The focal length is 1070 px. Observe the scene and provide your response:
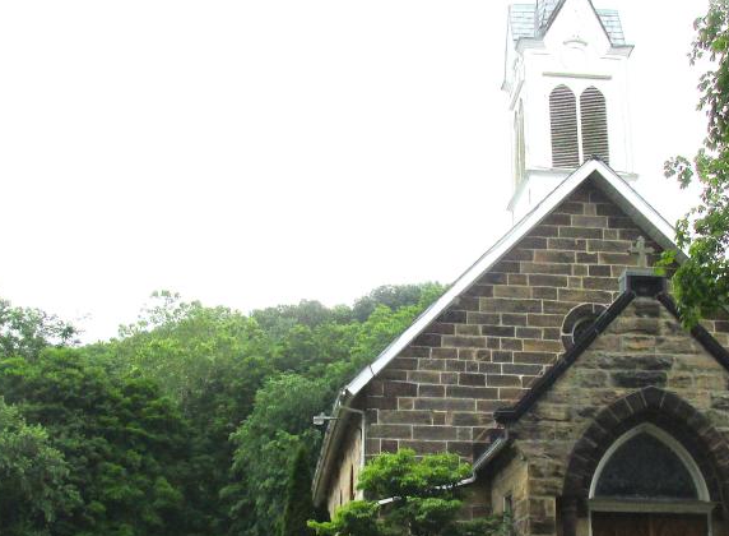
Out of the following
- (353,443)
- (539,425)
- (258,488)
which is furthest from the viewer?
(258,488)

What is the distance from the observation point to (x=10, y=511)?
154 feet

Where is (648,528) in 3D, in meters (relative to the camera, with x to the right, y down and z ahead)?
(4.62, 4.26, 17.65)

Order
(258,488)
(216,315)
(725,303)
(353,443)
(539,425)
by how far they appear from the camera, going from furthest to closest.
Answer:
(216,315), (258,488), (353,443), (539,425), (725,303)

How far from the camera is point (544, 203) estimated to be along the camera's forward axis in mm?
21504

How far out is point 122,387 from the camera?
55461mm

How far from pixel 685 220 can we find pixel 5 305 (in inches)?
2485

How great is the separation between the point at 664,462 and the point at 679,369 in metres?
1.66

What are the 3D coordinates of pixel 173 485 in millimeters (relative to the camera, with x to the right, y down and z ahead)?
(-9955, 11354, 55334)

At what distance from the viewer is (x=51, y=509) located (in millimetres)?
46729

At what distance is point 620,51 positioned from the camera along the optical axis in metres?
29.2

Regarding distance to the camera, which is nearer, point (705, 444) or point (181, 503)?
point (705, 444)

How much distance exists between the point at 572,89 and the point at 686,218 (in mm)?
14957

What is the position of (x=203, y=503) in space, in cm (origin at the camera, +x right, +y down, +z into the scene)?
(-857, 1251, 5638)

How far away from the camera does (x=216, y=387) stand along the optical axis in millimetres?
61971

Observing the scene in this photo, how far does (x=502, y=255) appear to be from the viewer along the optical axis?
21291 mm

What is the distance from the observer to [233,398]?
195 ft

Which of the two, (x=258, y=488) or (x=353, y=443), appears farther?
(x=258, y=488)

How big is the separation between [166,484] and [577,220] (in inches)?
1422

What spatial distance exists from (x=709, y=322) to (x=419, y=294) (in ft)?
149

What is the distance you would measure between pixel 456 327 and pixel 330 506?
10.7 meters

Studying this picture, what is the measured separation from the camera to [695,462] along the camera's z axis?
692 inches

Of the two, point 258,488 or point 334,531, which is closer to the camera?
point 334,531
